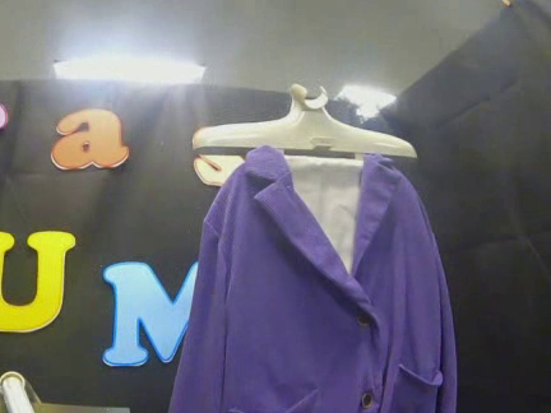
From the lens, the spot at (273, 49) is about 3.24 metres away.
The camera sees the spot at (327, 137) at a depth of 0.73 metres.
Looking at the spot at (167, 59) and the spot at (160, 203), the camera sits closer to the spot at (160, 203).
